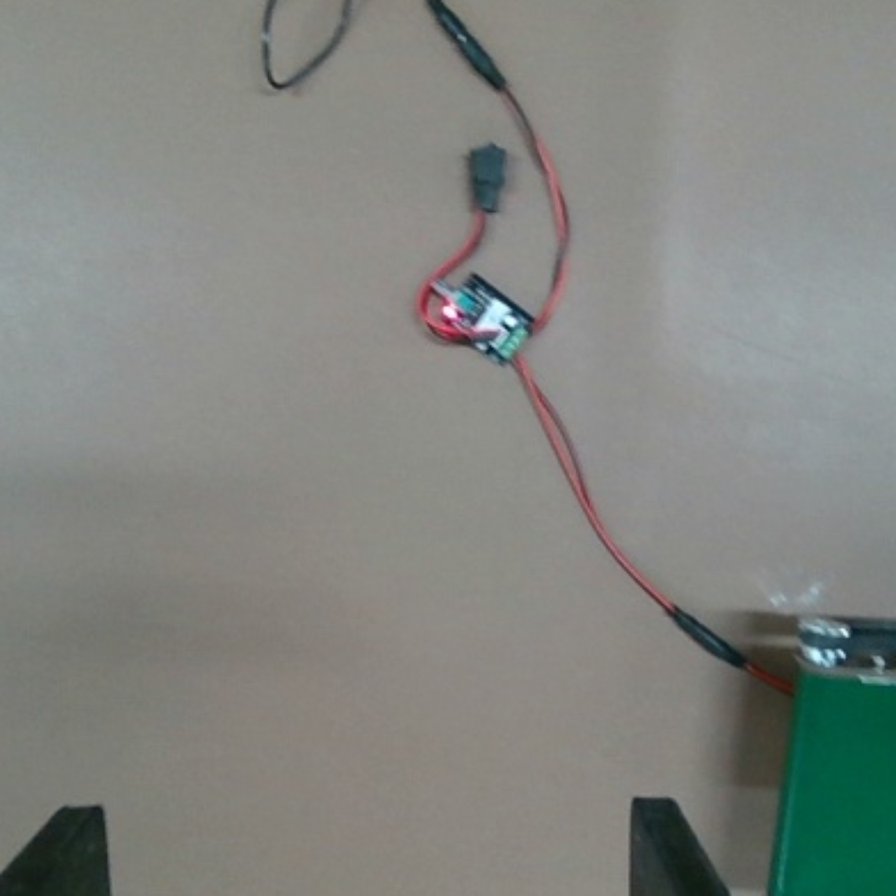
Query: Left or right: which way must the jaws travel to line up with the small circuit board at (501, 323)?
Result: The answer is right.
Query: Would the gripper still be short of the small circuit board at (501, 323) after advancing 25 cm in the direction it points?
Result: yes
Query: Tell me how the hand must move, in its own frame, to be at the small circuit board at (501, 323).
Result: Shift 5.3 cm to the right, 12.8 cm up and 38.4 cm forward.
